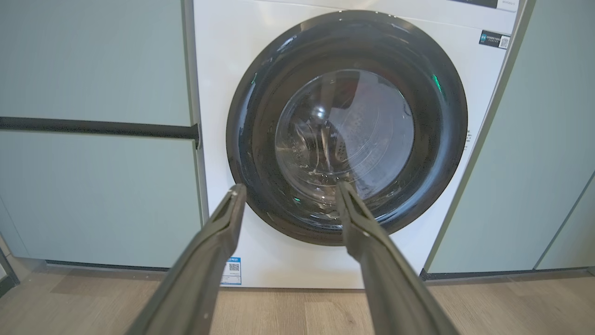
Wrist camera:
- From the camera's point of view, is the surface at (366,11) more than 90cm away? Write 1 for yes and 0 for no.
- 0
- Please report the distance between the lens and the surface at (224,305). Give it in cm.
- 63.1cm
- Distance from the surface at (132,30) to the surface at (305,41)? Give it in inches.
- 12.0in
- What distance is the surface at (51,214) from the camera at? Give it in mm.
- 544mm
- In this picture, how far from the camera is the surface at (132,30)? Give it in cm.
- 38.9cm
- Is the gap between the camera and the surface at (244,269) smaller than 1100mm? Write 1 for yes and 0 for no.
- 1
